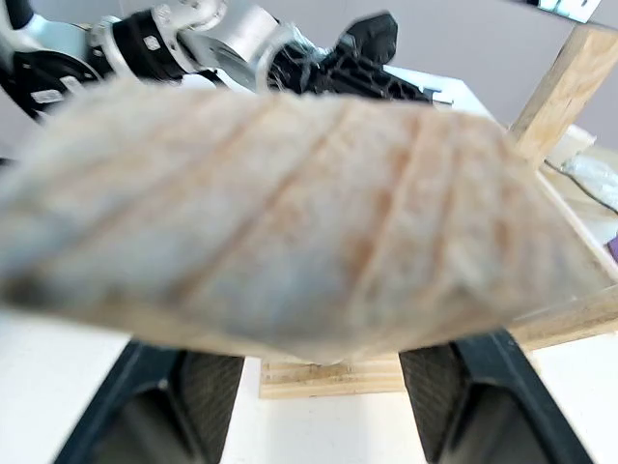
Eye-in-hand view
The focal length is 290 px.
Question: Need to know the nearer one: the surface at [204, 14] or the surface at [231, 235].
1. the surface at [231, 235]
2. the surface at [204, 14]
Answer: 1.

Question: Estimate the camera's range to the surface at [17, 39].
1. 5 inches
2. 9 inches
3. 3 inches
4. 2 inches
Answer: 2.

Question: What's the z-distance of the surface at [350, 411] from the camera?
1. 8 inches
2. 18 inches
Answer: 1.

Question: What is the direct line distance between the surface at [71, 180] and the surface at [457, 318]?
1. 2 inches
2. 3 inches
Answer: 2.

